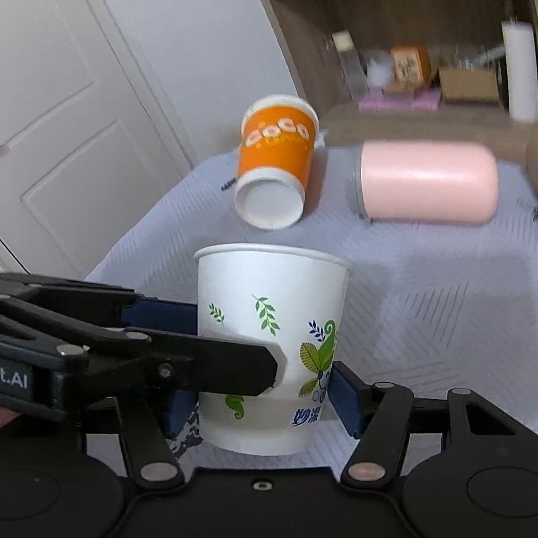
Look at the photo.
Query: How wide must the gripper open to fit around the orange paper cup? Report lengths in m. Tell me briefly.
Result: The real-world width of the orange paper cup is close to 0.067 m.
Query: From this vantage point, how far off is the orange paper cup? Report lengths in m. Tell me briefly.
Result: The camera is separated from the orange paper cup by 0.284 m.
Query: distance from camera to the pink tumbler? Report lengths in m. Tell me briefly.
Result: Along the camera's viewing axis, the pink tumbler is 0.219 m out.
